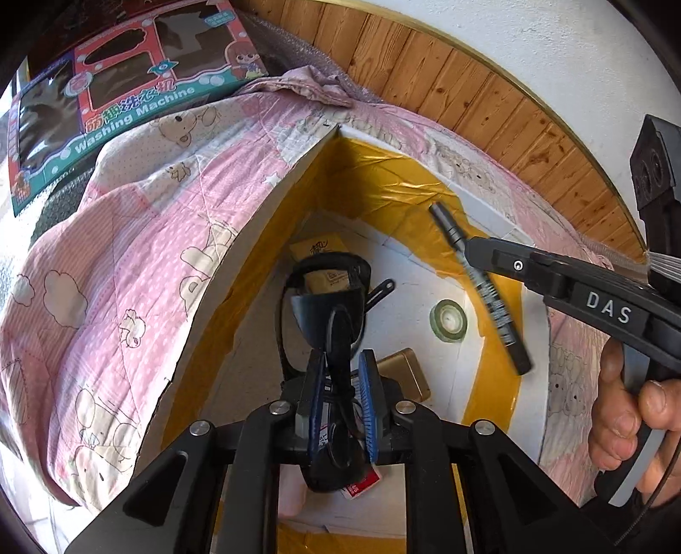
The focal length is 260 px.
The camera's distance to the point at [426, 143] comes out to eighteen inches.
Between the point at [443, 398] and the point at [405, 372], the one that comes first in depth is the point at [405, 372].
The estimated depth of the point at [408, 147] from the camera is seventeen inches.
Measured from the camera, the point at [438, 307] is eleven inches away.
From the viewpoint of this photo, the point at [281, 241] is nine inches away.
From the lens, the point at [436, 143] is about eighteen inches away.
